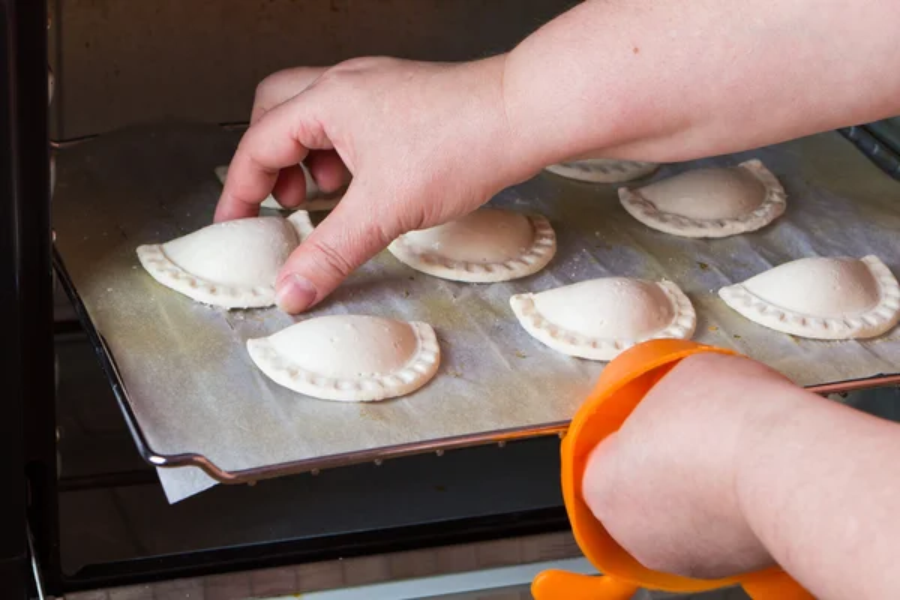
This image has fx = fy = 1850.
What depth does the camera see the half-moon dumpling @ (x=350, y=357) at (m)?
That's 0.908 m.
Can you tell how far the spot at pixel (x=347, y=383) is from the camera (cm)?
It's 89.8 cm away.
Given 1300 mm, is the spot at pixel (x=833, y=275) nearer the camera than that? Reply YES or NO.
YES.
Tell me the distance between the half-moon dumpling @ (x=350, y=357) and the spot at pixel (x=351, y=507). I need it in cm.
That's roughly 14.2 cm.
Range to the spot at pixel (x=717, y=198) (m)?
1.077 m.
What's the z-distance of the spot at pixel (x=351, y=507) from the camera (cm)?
Maybe 102.0 cm.
